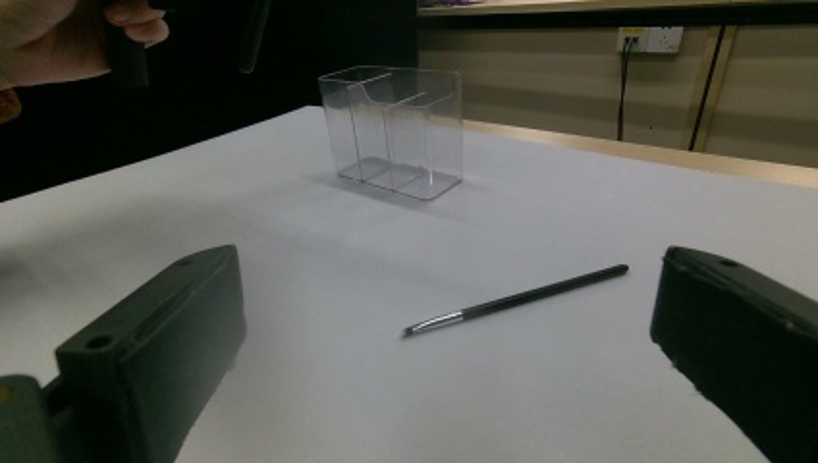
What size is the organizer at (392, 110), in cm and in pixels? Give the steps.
Actual size ≈ 13.2 cm
Edge pixels: (328, 132), (462, 132)
Apparent size = 462 − 328 = 134 px
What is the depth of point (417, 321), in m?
0.25
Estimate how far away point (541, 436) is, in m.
0.18
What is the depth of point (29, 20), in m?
0.27
